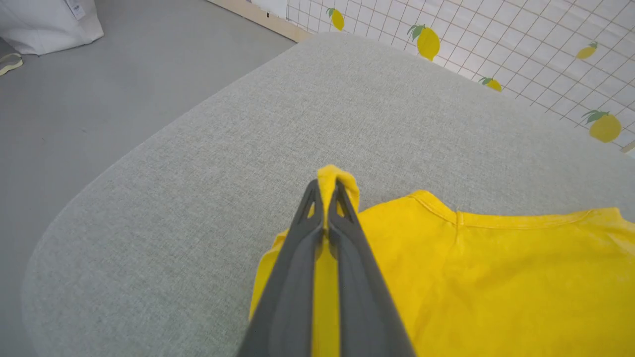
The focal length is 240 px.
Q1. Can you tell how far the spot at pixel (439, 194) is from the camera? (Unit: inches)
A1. around 8.2 inches

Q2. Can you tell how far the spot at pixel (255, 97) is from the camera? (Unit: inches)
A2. around 10.9 inches

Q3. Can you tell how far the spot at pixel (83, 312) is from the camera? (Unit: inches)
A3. around 5.8 inches

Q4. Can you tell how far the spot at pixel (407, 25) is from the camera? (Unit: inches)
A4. around 31.1 inches

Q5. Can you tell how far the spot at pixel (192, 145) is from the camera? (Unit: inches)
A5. around 8.8 inches

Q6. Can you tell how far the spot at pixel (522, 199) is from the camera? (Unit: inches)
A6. around 8.5 inches

